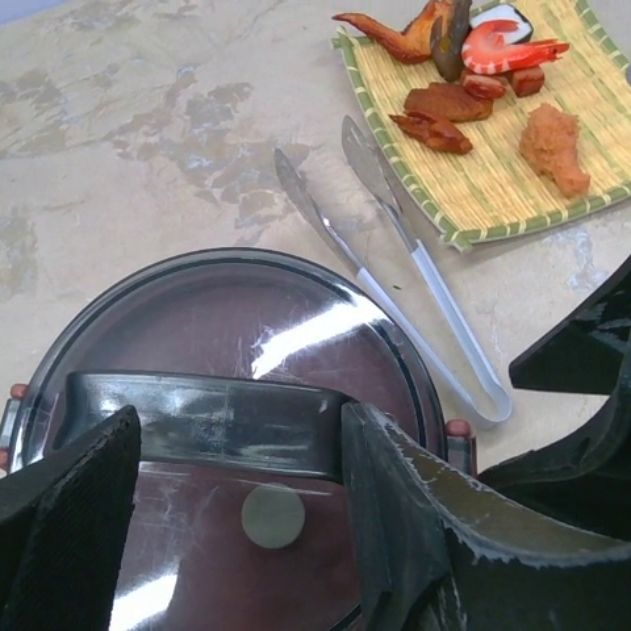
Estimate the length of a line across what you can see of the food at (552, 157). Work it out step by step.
Real size ≈ 6.4 cm
Edge pixels: (541, 104), (560, 191)
Size in pixels = √((560 - 541)² + (191 - 104)²) = 89 px
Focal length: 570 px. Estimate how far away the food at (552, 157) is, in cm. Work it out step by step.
Depth = focal length × real size / size in pixels = 570 × 6.4 / 89 = 41.0 cm
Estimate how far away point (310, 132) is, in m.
0.455
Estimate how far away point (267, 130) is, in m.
0.459
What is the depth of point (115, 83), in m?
0.492
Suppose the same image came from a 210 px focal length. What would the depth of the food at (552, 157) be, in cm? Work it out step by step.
Depth = focal length × real size / size in pixels = 210 × 6.4 / 89 = 15.1 cm
